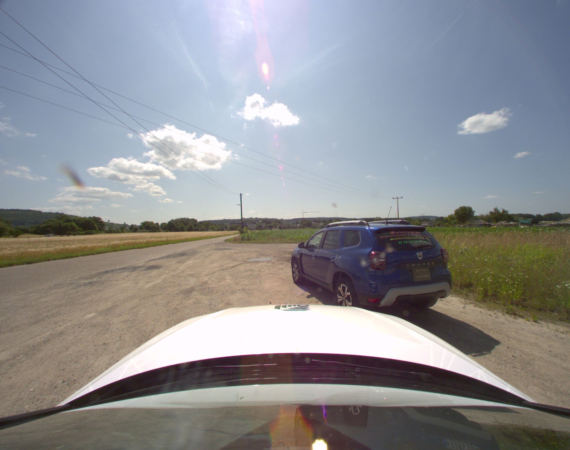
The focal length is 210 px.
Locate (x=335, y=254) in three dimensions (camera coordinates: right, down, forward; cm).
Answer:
(86, 55, 392)

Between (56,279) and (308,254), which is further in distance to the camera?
(56,279)

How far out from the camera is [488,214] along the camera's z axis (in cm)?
6276

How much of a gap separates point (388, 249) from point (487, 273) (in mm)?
3822

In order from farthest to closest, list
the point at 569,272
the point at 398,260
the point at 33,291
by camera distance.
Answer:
the point at 33,291 → the point at 569,272 → the point at 398,260

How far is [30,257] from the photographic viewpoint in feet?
37.1

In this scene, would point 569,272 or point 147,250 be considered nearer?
point 569,272

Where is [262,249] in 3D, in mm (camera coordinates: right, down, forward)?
(-1987, 1883, 16035)

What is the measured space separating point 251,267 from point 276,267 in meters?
1.01

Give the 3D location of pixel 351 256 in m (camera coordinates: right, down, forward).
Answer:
(1.05, 0.54, 3.57)

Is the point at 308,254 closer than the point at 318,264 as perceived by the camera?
No

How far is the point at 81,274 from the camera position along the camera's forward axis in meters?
7.57

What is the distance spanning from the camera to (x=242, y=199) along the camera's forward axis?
41480 mm

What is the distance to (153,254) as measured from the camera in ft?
45.4

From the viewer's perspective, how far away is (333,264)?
4.08 meters

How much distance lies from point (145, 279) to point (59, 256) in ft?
29.2

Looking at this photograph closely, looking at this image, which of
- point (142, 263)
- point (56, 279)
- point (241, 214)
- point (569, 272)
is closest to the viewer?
point (569, 272)

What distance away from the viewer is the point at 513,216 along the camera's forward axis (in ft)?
202

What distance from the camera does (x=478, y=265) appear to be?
564cm

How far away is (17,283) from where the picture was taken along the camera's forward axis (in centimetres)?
625

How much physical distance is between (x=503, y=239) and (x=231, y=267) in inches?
435

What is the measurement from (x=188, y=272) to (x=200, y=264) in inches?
71.4

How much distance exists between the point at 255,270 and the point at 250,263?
1.72 m
